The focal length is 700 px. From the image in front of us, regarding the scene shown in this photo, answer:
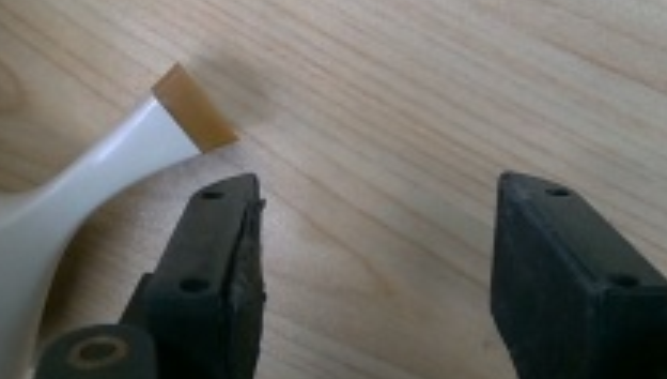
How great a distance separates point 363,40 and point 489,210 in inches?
1.52

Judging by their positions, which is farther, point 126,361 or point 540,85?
point 540,85

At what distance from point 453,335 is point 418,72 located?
0.164 feet

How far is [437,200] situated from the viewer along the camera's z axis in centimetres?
13.0

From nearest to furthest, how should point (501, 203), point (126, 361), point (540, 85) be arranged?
1. point (126, 361)
2. point (501, 203)
3. point (540, 85)

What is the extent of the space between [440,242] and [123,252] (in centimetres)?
6.2

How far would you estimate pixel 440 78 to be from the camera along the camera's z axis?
12.6cm

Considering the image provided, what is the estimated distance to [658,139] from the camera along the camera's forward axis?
0.406 feet

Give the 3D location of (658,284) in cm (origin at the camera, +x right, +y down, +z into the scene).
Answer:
(3.2, 0.9, 7.0)

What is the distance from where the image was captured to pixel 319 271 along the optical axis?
13.4cm

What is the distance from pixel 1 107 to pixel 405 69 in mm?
79

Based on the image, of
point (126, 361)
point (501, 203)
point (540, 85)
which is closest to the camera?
point (126, 361)

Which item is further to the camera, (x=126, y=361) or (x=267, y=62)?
(x=267, y=62)

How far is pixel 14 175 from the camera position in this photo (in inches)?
5.43

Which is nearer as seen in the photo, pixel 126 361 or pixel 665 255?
pixel 126 361

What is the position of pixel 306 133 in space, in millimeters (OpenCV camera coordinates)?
(-5, -11, 130)

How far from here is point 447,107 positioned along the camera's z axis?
127mm

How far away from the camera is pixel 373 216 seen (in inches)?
5.17

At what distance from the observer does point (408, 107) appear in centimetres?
12.7

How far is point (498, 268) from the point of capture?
0.331ft

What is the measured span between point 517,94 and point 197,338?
7.8 cm

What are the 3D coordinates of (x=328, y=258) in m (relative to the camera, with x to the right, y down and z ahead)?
(-0.001, 0.013, 0.134)
